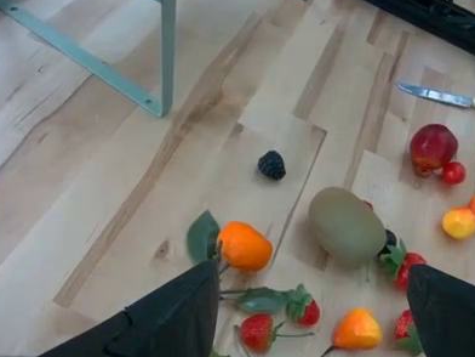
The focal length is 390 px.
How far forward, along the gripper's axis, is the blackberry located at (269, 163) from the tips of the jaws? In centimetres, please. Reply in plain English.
Measured along the approach axis, the fingertips are short of the blackberry located at (269, 163) by 25.4 cm.
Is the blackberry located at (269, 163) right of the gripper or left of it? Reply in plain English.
With respect to the fingers, the blackberry located at (269, 163) is located on the left.
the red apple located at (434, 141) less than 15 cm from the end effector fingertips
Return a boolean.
false
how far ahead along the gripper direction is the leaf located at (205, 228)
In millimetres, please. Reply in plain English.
Depth-wise, along the approach, the leaf located at (205, 228) lies in front of the fingers by 200 mm.
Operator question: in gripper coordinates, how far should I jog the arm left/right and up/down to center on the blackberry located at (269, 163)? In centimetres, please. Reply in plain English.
The alignment correction needed for the blackberry located at (269, 163) in the tool frame is 2.0 cm to the left and 2.7 cm down.
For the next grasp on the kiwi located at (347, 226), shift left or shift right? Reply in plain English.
The lateral correction needed for the kiwi located at (347, 226) is to the right.
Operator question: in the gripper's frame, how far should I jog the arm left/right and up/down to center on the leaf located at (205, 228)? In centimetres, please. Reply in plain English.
Aligning the claw with the leaf located at (205, 228) in the gripper's own frame takes 7.2 cm to the left and 6.9 cm down.
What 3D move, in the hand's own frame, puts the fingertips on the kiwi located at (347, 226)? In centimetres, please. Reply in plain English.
Measured from the fingertips in the end effector's frame, the kiwi located at (347, 226) lies 4.4 cm to the right, 6.6 cm down and 19.8 cm forward.
